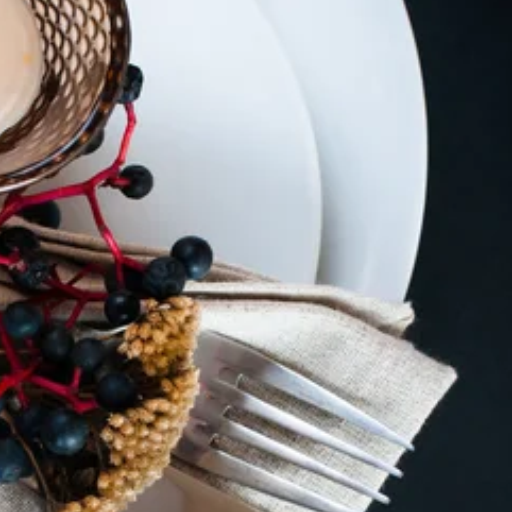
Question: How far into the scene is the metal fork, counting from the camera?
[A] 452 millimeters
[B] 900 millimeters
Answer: [A] 452 millimeters

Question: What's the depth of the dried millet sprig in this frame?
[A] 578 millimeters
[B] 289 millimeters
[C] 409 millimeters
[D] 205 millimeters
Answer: [C] 409 millimeters

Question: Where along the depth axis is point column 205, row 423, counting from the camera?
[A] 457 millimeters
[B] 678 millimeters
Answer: [A] 457 millimeters

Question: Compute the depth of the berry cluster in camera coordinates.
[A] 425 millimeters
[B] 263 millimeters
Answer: [A] 425 millimeters

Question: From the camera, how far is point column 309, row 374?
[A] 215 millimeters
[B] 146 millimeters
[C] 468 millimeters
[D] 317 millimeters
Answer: [C] 468 millimeters

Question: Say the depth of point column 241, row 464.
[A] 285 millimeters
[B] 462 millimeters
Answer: [B] 462 millimeters

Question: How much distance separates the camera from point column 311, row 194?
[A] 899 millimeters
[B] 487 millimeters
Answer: [B] 487 millimeters

